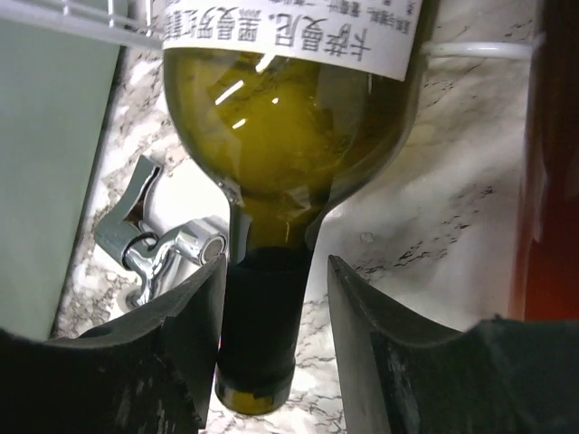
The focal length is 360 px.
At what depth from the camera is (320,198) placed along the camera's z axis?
0.10m

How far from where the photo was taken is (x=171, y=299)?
0.323 ft

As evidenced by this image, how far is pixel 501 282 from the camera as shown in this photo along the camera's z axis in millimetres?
129

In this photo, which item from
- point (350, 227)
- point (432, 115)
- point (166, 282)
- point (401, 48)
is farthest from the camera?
point (166, 282)

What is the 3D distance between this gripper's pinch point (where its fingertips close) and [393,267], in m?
0.05

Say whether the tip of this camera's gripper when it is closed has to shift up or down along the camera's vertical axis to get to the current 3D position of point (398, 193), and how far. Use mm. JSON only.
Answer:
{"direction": "up", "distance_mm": 30}

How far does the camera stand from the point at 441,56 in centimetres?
12.3

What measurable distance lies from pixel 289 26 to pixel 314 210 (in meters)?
0.05

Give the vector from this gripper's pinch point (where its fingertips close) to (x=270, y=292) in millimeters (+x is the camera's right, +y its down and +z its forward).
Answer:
(-1, 3, -38)

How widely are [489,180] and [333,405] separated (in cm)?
13.1

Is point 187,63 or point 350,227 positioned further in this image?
point 350,227

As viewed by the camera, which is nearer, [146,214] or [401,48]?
[401,48]

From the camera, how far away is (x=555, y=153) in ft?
0.24

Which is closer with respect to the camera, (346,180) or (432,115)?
(346,180)

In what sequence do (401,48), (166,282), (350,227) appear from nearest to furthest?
(401,48)
(350,227)
(166,282)

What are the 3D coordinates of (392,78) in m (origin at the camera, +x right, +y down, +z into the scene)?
(0.022, -0.031, 0.078)

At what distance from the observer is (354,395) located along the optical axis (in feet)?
0.30

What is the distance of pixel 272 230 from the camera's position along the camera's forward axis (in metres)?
0.10

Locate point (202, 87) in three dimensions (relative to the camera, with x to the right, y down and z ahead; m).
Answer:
(-0.021, -0.030, 0.081)

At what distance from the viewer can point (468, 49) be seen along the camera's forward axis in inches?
4.06

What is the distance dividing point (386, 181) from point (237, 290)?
75 mm

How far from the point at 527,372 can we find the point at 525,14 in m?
0.12

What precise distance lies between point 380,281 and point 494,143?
0.07m

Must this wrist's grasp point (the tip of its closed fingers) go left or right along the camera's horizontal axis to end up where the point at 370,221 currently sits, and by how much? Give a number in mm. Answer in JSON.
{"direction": "right", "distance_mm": 39}

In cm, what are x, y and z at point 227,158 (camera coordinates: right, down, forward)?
(-1.6, -1.5, 8.8)

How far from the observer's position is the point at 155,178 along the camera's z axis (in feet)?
0.70

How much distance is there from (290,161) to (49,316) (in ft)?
1.08
